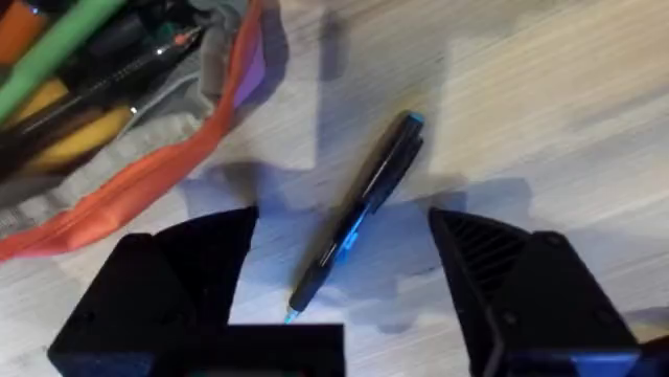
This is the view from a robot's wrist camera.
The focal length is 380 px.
Operator: How far does the black pen seen at column 360, row 214 lie from the point of view of this shot, in centimetres? Just the number.
Robot: 20.1
Operator: Of point column 30, row 313 and point column 544, row 87, which sits deeper in the scene?
Robot: point column 30, row 313
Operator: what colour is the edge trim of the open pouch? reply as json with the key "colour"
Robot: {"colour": "orange"}
Operator: Checking: how far is the black pen seen at column 360, row 214 from point column 544, row 87, in centimetres? Just the number.
Robot: 10.9
Operator: Which is farther from the spot the photo was taken from, point column 92, row 265 or point column 101, row 230?
Robot: point column 92, row 265
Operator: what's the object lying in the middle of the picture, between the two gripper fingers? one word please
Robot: pen
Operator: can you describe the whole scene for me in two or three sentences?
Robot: a robot gripper's two black fingers reach in from the bottom, on either side of a dark writing tool with blue accents that's lying on a pale wood-look surface. in the top left there's an open pouch stuffed with colourful pens or markers. shadows fall across the surface around them.
